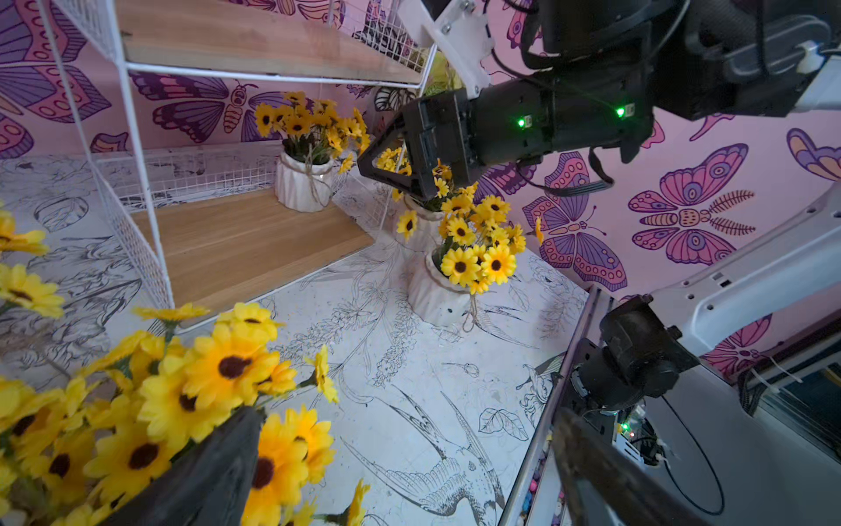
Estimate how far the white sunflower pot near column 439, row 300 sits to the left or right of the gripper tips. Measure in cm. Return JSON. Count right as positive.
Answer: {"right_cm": 4.3}
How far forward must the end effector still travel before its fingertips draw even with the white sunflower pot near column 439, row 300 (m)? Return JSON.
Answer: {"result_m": 0.274}
